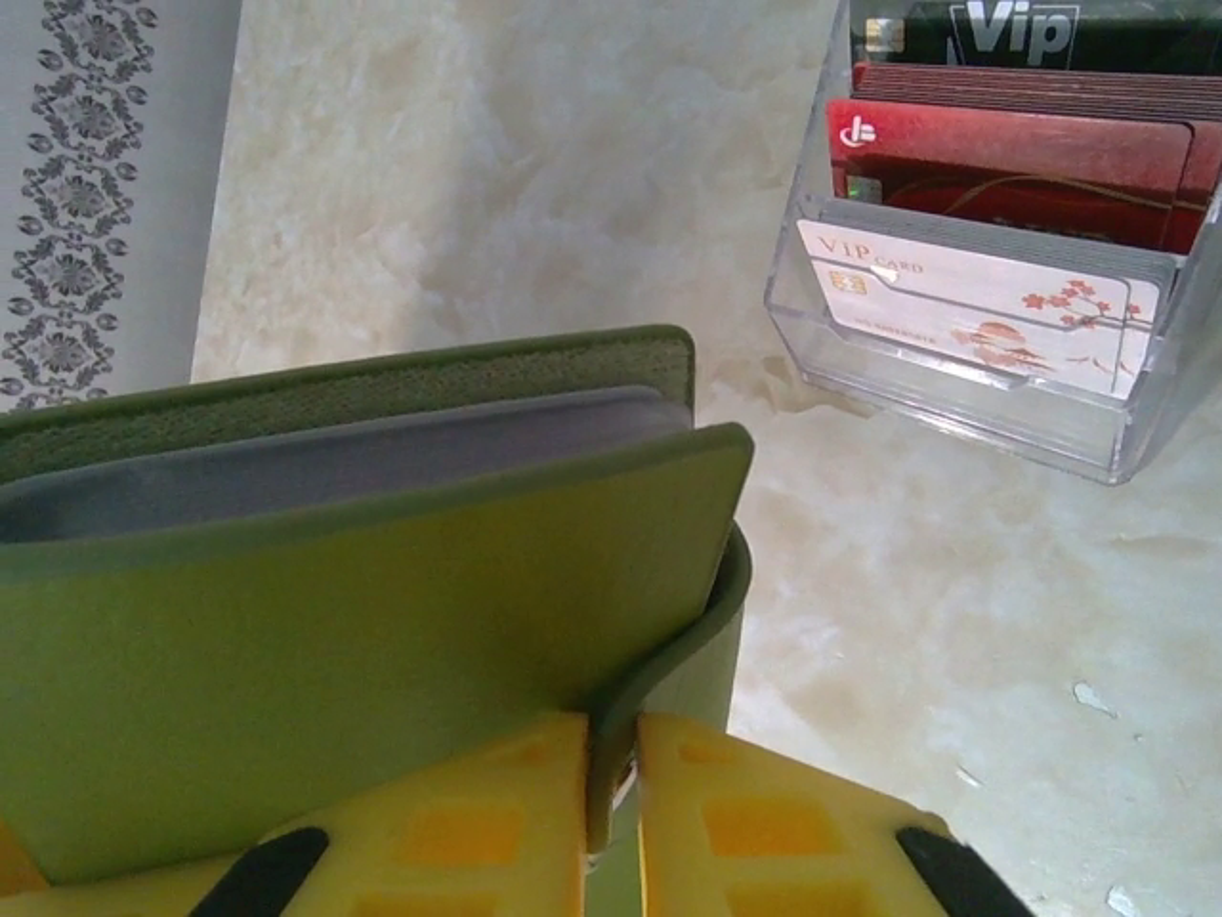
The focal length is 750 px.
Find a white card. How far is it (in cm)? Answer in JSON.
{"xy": [1012, 316], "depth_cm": 19.7}
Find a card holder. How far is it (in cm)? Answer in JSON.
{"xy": [1058, 381], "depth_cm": 21.3}
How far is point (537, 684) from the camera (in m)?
0.08
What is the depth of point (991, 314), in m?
0.20
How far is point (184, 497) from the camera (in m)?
0.07
